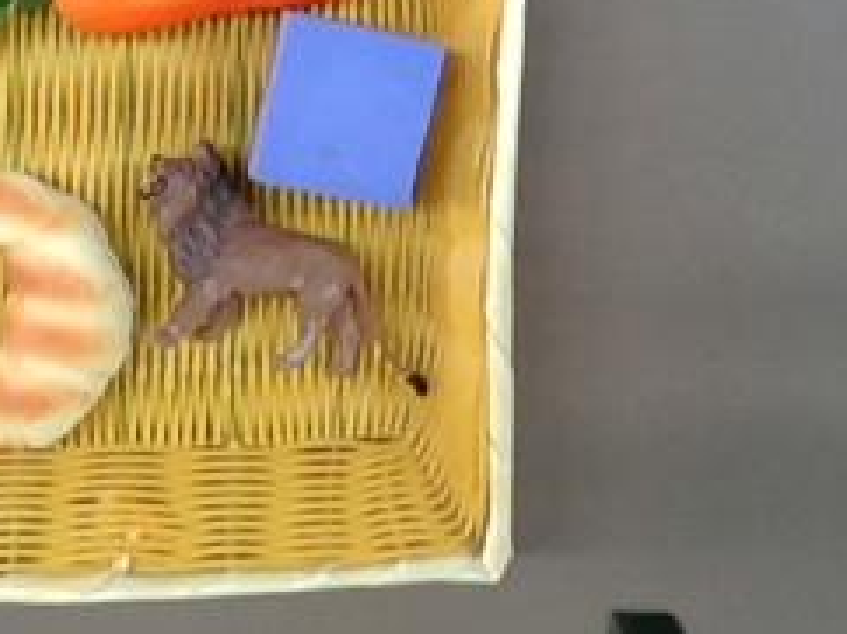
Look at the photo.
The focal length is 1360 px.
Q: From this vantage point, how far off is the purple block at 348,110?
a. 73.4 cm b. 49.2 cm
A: b. 49.2 cm
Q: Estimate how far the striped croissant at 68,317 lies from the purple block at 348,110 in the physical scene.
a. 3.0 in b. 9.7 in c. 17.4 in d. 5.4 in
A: d. 5.4 in
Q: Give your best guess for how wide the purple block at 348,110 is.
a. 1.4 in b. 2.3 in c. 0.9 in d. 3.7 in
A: b. 2.3 in
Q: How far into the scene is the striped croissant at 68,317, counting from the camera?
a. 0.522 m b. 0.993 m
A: a. 0.522 m
